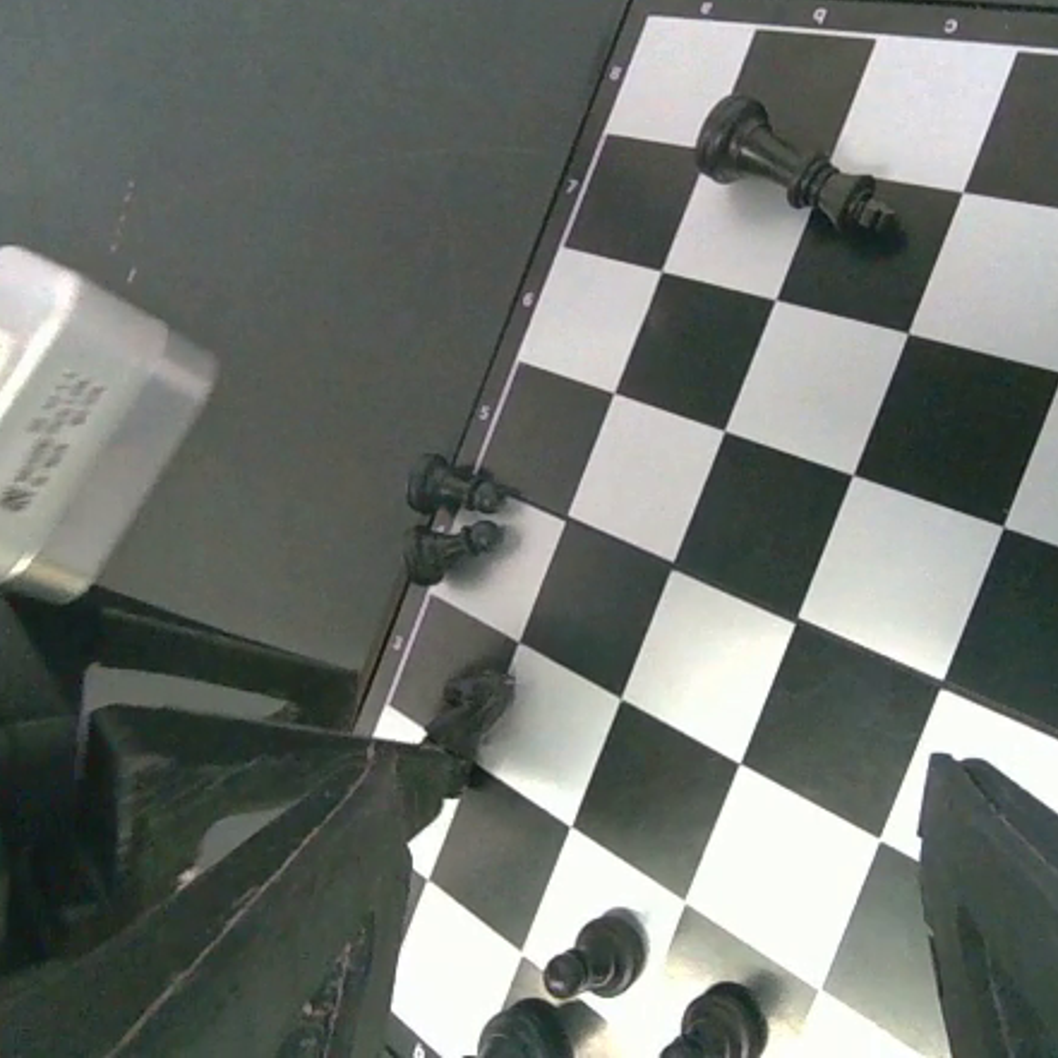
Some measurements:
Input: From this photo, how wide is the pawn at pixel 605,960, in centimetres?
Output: 1.4 centimetres
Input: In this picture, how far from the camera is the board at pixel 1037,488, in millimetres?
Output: 177 millimetres
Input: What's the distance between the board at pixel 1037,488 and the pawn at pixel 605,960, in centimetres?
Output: 12.9 centimetres
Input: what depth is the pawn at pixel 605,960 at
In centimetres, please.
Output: 19.4 centimetres
